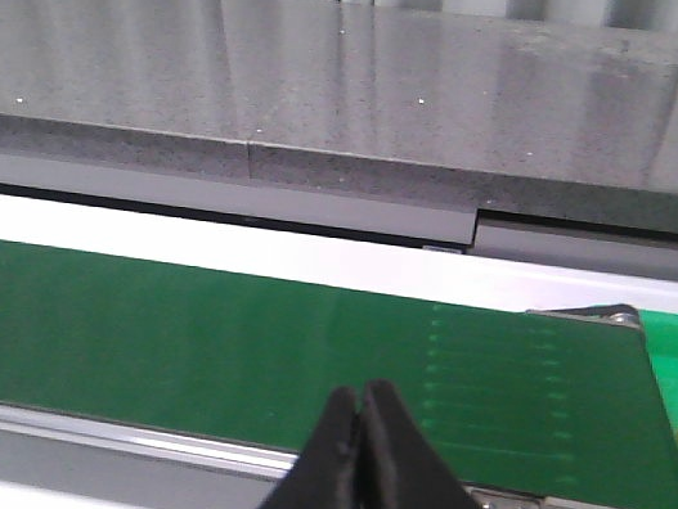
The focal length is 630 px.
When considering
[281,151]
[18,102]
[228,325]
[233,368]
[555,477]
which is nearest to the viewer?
[555,477]

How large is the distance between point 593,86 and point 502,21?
1.078ft

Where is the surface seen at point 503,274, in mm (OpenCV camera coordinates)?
(157, 19, 601)

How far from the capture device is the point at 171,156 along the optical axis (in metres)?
0.620

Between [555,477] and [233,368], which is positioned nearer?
[555,477]

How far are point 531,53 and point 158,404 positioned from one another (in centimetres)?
75.7

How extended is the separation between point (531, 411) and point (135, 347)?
0.788 ft

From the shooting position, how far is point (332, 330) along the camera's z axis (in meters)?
0.412

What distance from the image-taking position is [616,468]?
32.9 cm

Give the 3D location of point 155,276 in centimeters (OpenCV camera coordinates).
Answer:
(-13.0, 1.6, 45.4)

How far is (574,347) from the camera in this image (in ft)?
1.335

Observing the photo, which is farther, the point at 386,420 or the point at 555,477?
the point at 555,477

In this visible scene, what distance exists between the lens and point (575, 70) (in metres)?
0.839

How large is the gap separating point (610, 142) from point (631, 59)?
337mm

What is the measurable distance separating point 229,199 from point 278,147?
0.297ft

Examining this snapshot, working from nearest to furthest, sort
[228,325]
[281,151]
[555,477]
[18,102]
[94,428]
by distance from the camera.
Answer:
1. [555,477]
2. [94,428]
3. [228,325]
4. [281,151]
5. [18,102]

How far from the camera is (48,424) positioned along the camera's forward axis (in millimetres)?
354

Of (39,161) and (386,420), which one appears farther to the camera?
(39,161)

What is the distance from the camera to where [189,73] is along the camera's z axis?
75.5cm

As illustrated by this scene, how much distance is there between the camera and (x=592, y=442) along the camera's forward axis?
0.343 meters

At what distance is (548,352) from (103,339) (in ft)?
0.921

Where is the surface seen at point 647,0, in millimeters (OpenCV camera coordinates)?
(541, -445, 1110)

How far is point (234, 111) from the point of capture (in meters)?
0.665
